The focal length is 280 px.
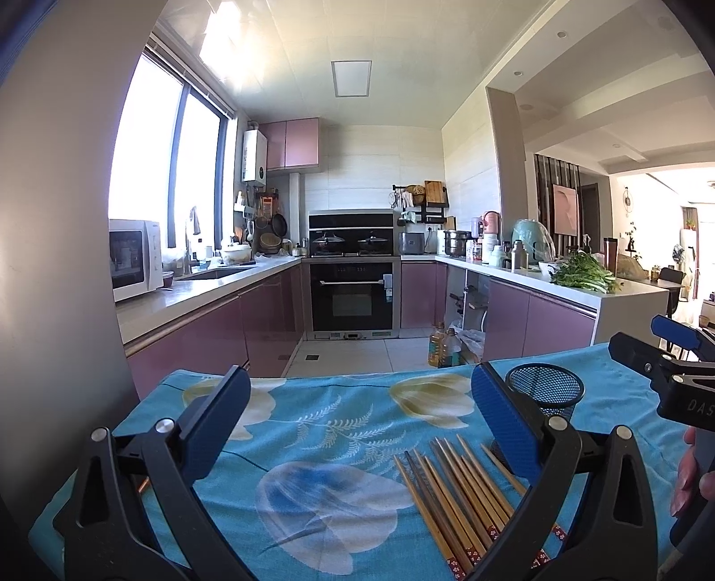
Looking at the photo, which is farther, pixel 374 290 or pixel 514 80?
pixel 374 290

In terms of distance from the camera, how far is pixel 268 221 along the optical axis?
9.000 feet

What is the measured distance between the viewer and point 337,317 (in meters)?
2.574

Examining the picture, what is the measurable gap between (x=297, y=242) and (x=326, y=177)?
79.2 centimetres

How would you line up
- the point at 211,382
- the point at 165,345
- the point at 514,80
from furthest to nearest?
the point at 514,80
the point at 165,345
the point at 211,382

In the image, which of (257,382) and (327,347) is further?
(327,347)

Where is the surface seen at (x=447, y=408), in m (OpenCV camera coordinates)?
(0.121, 0.166, 0.343)

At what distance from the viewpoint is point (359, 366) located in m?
2.075

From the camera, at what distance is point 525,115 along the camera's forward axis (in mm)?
2119

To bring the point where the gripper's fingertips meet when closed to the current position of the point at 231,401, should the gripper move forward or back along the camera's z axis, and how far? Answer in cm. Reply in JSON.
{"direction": "back", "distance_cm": 4.3}

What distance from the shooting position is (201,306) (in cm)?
79.3

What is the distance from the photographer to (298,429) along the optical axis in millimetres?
303

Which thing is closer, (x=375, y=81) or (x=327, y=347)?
(x=375, y=81)

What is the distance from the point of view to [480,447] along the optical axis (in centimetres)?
25.8

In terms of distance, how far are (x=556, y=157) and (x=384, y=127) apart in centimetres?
252.7

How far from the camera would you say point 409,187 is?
112.60 inches

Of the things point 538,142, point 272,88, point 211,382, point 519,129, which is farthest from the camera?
point 538,142

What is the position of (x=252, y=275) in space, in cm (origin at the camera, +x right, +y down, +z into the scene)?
(-52.6, -6.7, 127.0)

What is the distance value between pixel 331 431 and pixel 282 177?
300.0cm

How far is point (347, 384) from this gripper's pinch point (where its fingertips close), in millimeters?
288

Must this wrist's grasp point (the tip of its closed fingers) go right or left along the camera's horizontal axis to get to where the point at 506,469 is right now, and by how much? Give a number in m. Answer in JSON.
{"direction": "right", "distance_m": 0.151}

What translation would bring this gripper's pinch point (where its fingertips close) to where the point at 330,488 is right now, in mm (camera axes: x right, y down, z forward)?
(-29, 158, 83)

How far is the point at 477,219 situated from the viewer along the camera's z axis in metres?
2.019

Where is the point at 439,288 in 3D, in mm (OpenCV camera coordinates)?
(734, -9, 2504)

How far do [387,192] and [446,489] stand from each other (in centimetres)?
298.9

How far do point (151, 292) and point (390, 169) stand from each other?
8.907 ft

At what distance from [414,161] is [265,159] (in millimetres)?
1638
